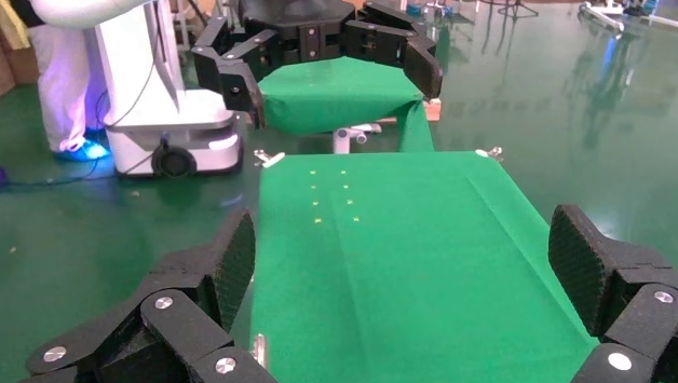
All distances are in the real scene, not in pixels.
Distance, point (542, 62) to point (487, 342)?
Roughly 344cm
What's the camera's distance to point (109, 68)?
Roughly 187cm
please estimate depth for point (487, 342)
Roughly 67cm
